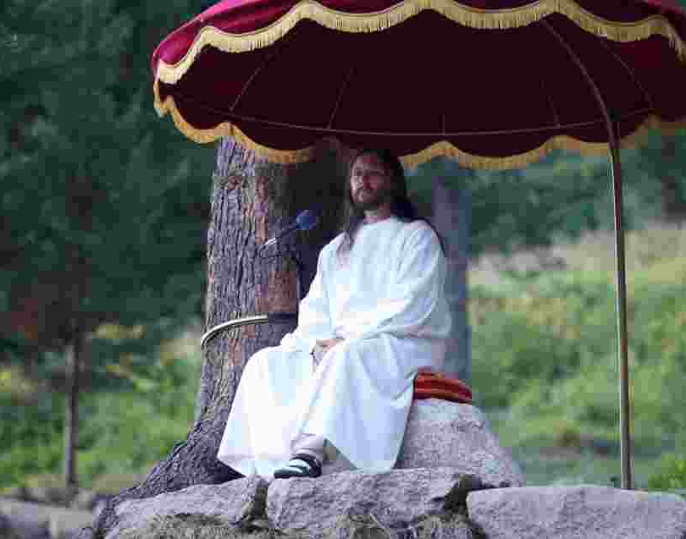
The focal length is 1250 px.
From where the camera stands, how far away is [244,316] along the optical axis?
769cm

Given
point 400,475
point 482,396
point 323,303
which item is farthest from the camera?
point 482,396

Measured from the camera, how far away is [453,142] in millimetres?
8444

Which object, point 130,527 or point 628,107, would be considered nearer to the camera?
point 130,527

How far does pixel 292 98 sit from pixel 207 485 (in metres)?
2.82

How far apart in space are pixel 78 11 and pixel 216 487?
25.2 feet

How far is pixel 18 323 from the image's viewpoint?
1343cm

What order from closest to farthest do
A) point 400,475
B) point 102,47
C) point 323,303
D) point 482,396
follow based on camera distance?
point 400,475, point 323,303, point 102,47, point 482,396

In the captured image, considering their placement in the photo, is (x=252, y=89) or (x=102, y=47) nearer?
(x=252, y=89)

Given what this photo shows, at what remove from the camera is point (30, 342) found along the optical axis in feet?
45.5

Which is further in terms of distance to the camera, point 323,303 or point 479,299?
point 479,299

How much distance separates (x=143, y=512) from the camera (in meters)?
6.44

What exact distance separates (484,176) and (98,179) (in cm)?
564

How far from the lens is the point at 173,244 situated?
14.4 m

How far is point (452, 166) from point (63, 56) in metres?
4.02

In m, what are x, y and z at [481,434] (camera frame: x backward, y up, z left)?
(-6.40, -0.84, -0.71)

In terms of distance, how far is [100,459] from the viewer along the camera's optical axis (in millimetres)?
17110

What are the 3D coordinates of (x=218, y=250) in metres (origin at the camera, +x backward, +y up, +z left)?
(-7.84, 0.12, 0.78)

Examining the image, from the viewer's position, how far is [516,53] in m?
7.93

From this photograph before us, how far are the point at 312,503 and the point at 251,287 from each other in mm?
2085

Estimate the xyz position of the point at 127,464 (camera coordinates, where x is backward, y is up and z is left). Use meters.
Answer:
(-16.57, -2.59, 2.86)

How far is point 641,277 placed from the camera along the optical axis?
1836 cm

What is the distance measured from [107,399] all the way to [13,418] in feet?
5.41
